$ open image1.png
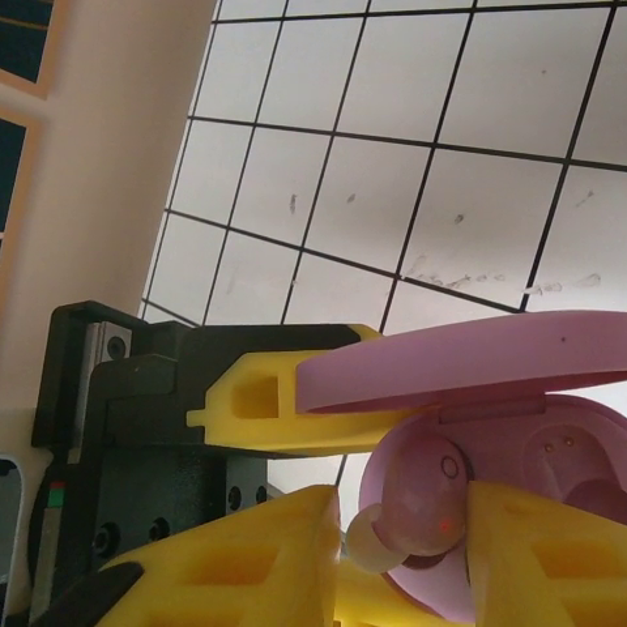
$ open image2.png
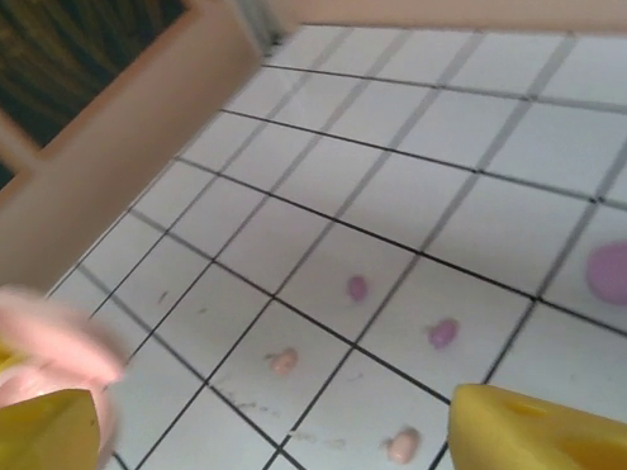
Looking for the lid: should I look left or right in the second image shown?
Left.
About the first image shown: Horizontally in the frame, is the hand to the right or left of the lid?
Left.
